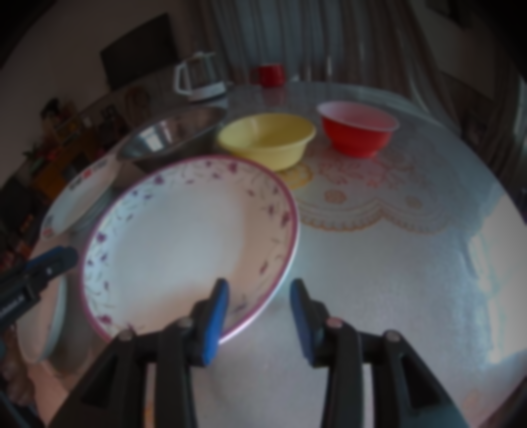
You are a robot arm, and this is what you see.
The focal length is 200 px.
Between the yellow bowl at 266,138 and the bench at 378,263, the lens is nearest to the bench.
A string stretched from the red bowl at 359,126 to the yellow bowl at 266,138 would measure 0.13m.
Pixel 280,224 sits 0.15m from the camera.
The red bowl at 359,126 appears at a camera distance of 0.18m.
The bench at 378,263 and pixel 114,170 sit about 0.37m from each other.
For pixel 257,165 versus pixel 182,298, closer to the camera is pixel 182,298.
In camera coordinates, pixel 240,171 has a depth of 0.20m.
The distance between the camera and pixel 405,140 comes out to 0.26m.
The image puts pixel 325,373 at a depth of 0.10m.
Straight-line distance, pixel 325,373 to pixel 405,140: 0.37m.
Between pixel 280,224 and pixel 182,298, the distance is 0.09m.
